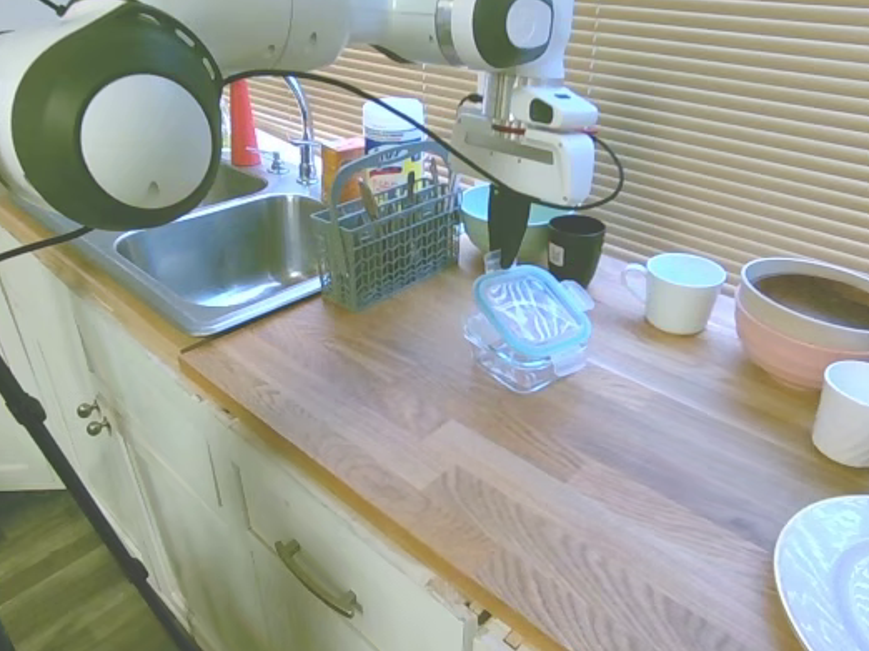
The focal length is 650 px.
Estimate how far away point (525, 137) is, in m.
0.71
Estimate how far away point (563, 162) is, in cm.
66.9
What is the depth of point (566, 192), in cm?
67.8
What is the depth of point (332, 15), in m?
0.44
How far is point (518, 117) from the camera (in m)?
0.69
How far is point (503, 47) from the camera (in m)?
0.60
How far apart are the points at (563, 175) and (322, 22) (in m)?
0.32
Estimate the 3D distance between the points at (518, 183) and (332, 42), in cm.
32.4
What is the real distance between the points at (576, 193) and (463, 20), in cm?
20.8
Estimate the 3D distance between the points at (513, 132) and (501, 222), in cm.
11.1
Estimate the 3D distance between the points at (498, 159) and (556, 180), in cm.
9.2
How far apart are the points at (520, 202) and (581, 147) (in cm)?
10.3
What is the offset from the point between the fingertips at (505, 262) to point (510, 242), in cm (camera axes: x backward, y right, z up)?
2.9, 0.3, 2.2
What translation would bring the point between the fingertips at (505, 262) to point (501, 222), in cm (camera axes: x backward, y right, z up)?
2.5, -0.6, 4.6
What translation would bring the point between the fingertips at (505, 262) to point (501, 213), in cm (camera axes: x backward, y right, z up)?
2.7, -0.7, 5.6
